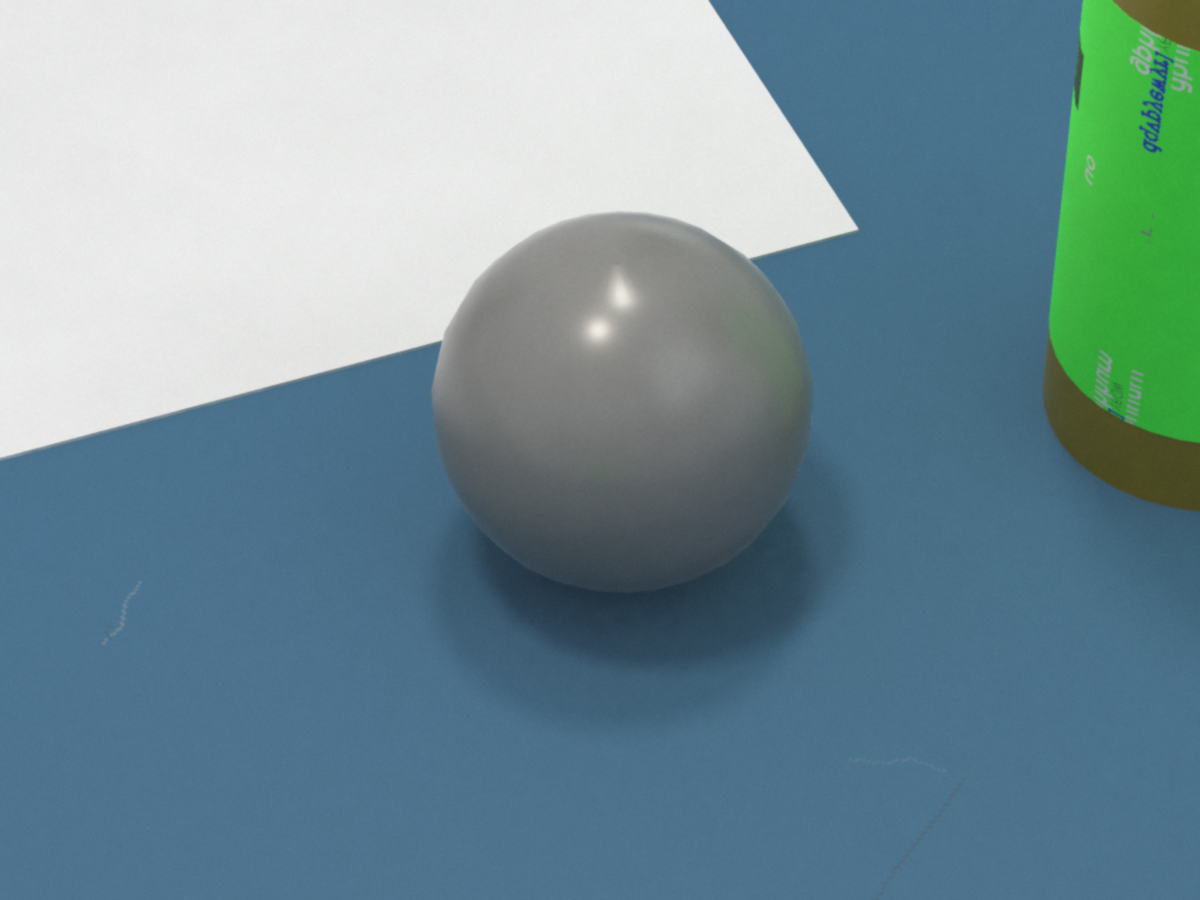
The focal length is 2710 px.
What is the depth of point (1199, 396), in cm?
40.6
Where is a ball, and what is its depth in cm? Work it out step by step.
Position in the image: (622, 402)
Opposite edges: (604, 212), (642, 590)
Size in the image = √((642 − 604)² + (590 − 212)²) = 380 px
True size ≈ 5.5 cm
Distance from the camera = focal length × true size ÷ size in the image = 2710 × 5.5 ÷ 380 = 39.2 cm
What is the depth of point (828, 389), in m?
0.446
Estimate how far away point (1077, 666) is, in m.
0.402
